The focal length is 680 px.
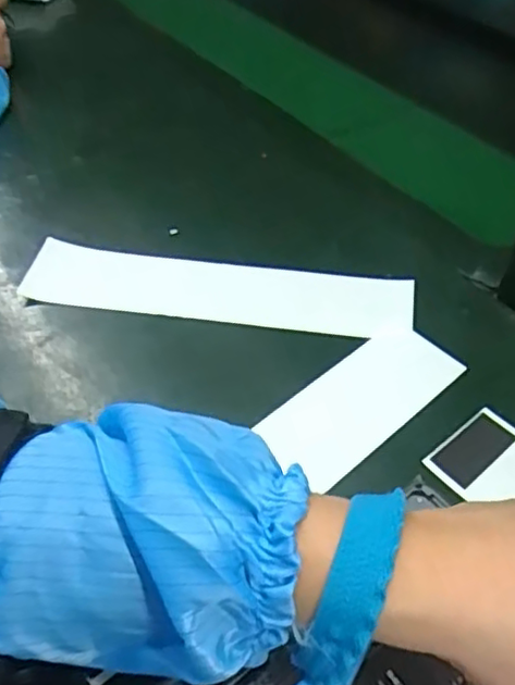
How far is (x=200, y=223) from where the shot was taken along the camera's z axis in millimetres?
531

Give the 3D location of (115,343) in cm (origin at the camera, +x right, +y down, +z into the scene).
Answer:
(-9.1, 0.0, 44.1)

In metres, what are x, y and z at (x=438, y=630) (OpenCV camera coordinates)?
(0.056, 0.090, 0.211)

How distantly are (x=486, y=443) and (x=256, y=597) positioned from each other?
0.680ft

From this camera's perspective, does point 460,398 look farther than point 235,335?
No

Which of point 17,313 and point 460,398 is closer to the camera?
point 460,398

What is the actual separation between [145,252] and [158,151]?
156 mm

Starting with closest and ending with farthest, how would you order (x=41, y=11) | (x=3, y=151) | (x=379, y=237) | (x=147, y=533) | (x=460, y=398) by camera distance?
(x=147, y=533) < (x=460, y=398) < (x=379, y=237) < (x=3, y=151) < (x=41, y=11)

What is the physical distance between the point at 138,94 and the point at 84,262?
26.5 cm

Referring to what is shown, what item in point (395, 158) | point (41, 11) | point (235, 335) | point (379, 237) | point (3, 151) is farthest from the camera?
point (41, 11)

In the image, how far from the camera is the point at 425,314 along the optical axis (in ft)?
1.47

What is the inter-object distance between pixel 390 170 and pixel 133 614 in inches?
21.69

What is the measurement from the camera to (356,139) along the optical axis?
0.65 meters

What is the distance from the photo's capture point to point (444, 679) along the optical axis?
0.891ft

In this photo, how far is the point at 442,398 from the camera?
0.40m

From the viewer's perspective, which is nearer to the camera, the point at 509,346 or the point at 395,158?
the point at 509,346

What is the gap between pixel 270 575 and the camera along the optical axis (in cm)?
21.9

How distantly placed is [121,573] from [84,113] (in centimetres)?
54.5

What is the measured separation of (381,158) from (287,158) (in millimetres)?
140

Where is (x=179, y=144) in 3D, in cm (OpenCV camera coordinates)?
(-7.1, -18.1, 62.0)

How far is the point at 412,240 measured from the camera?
0.49 metres

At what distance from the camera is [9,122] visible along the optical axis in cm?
65.2

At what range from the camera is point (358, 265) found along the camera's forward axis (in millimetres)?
485
